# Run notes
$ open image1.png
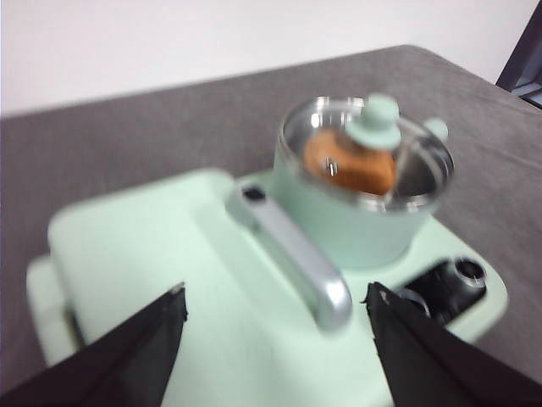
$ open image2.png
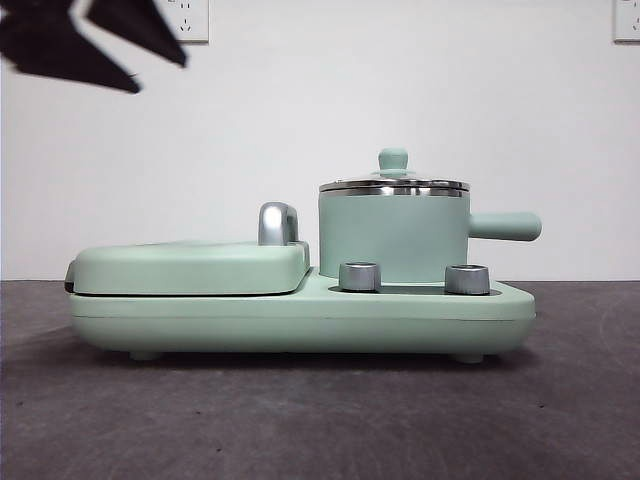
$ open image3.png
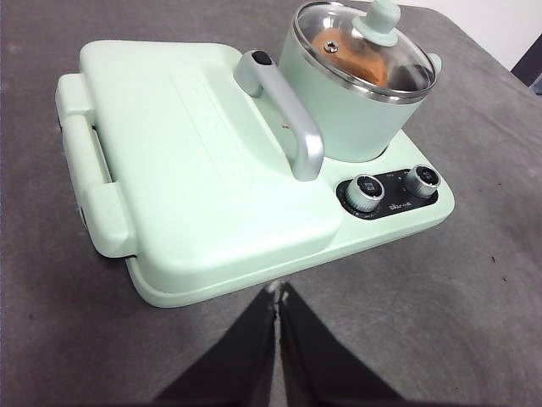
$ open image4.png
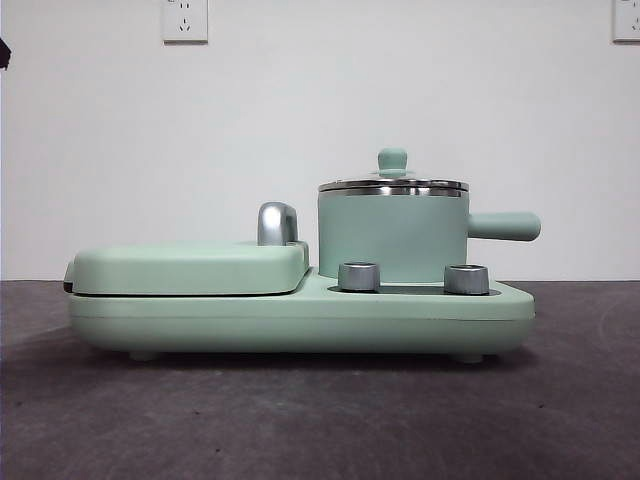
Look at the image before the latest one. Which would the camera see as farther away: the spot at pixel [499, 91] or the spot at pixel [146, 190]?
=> The spot at pixel [499, 91].
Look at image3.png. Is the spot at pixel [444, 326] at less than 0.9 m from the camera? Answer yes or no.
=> Yes.
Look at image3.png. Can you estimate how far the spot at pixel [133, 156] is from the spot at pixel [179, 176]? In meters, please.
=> 0.037 m.
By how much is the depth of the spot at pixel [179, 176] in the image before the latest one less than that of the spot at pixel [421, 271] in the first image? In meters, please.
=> 0.076 m.
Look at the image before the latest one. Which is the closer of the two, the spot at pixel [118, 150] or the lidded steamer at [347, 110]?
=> The spot at pixel [118, 150].
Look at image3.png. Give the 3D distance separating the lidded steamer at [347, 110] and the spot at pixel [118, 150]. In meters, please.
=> 0.206 m.
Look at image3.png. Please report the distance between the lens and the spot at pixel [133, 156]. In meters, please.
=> 0.287 m.
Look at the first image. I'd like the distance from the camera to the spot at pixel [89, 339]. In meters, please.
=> 0.248 m.
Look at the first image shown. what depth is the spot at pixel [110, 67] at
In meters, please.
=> 0.580 m.
